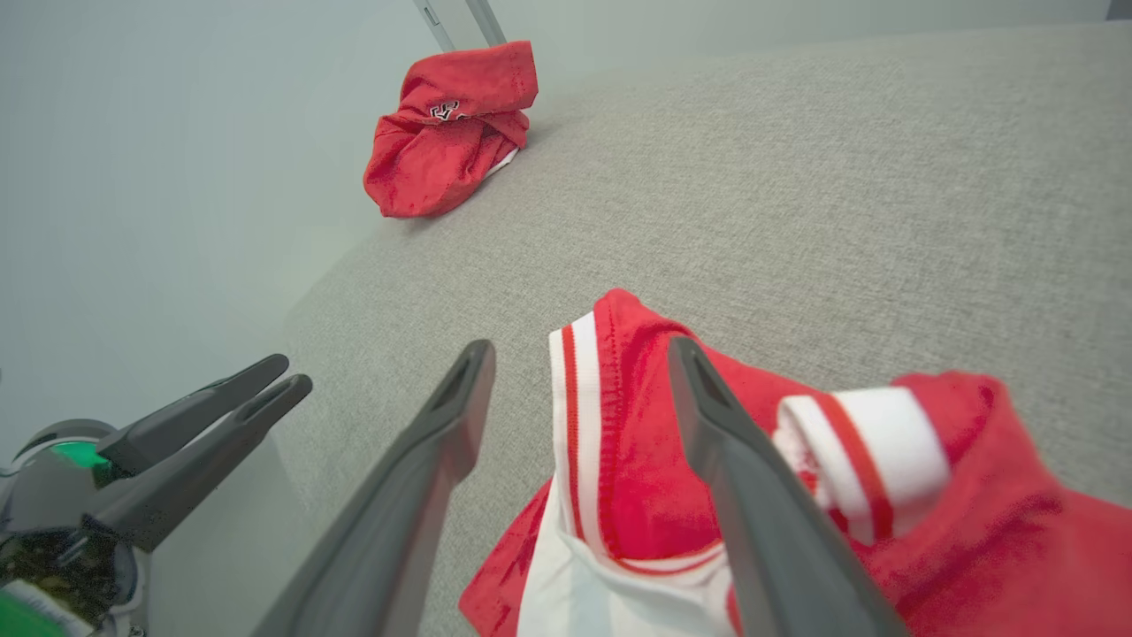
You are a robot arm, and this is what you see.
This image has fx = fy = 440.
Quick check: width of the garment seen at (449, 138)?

13.1 centimetres

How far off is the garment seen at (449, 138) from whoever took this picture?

36.4 centimetres

